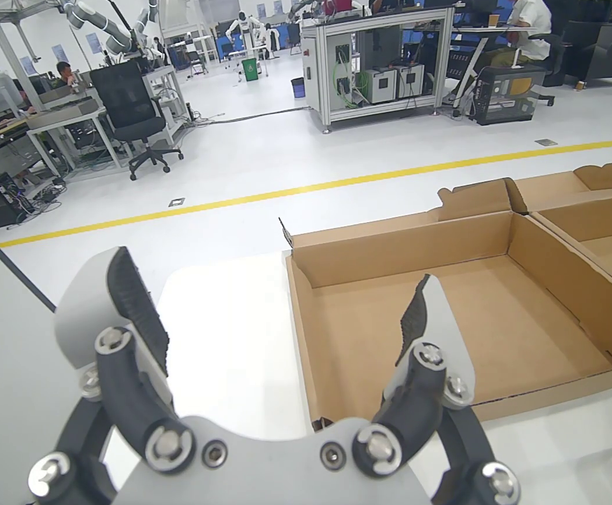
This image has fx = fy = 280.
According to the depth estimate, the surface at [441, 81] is 9.6 feet from the camera.
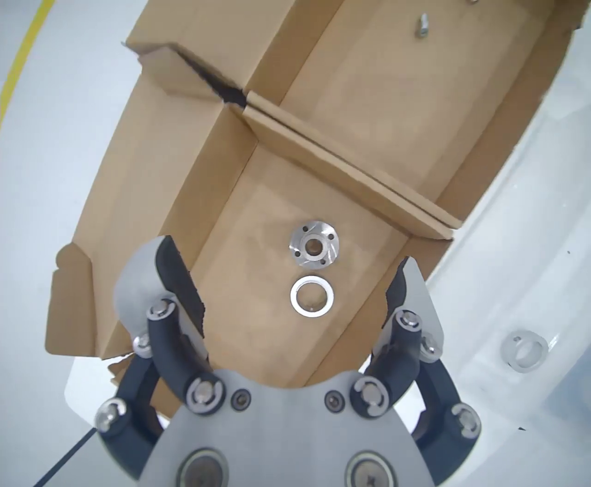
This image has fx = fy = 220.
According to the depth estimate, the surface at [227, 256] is 0.9 feet from the camera.
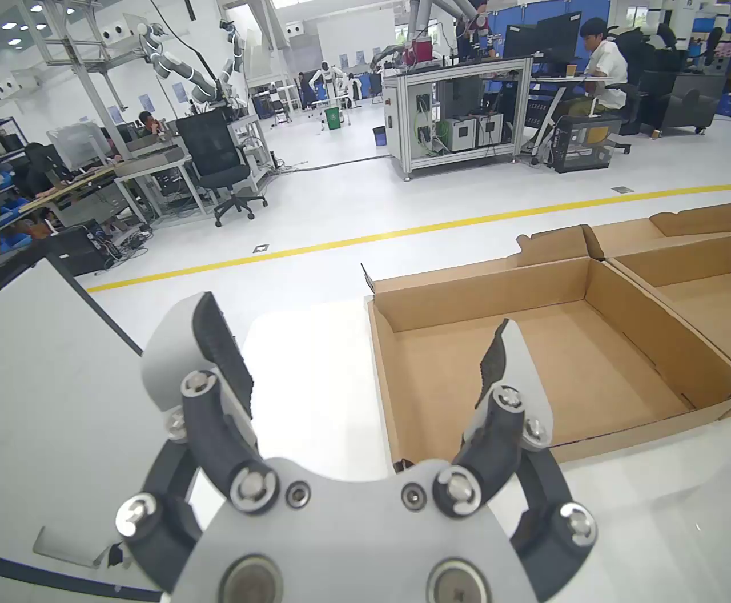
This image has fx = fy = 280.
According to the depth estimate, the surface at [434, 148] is 9.3 feet from the camera.
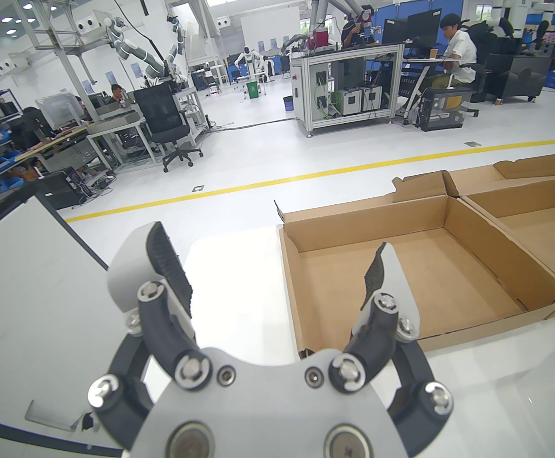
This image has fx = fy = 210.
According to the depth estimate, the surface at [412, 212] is 1.2 feet from the camera.
